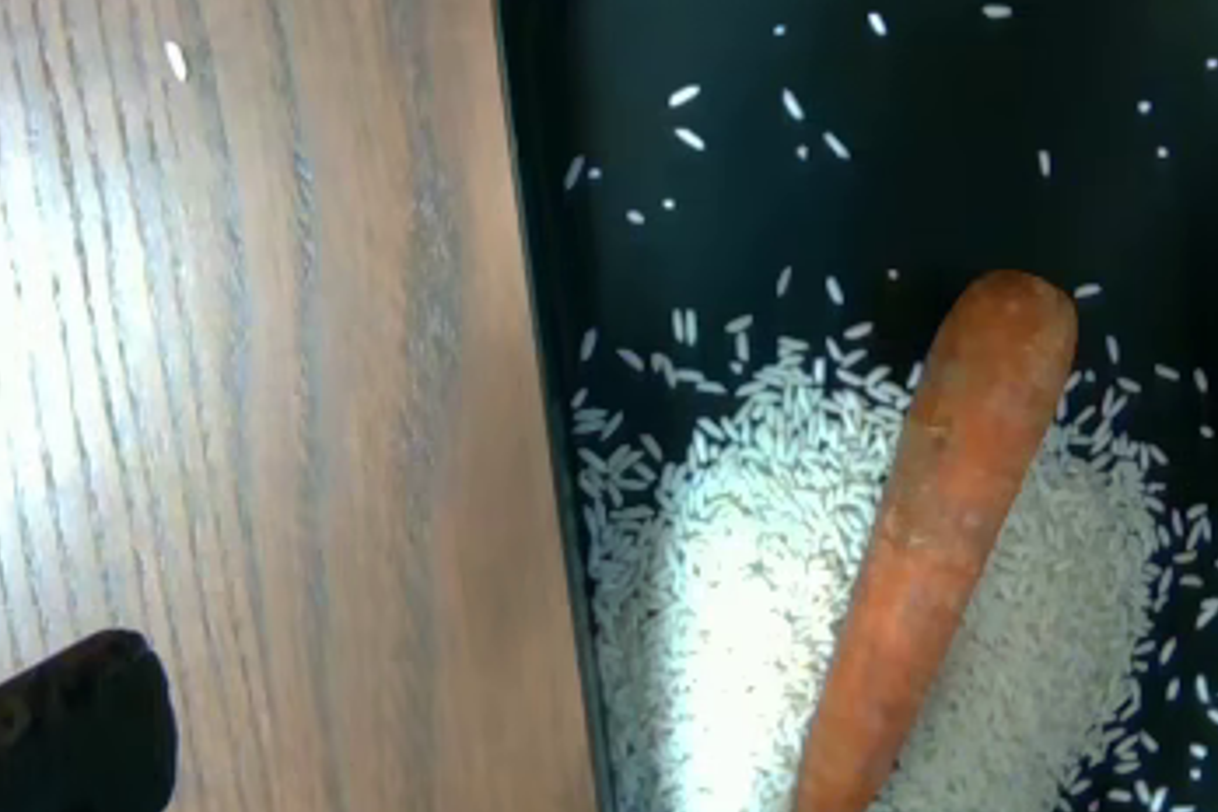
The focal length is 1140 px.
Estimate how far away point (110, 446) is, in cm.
21.1
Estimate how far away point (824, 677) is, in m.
0.246
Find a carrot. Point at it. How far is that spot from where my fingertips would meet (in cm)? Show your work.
Where the fingertips would meet: at (682, 689), depth ≈ 9.5 cm
Carrot: at (992, 383), depth ≈ 22.2 cm
Forward = object depth - fingertip depth = 22.2 - 9.5 = 12.7 cm
Right of the fingertips ≈ 5.9 cm
Down from the fingertips ≈ -1.5 cm
Straight-line distance = √(forward² + right² + down²) = √(12.7² + 5.9² + (-1.5)²) = 14.1 cm
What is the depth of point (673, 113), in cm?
22.8
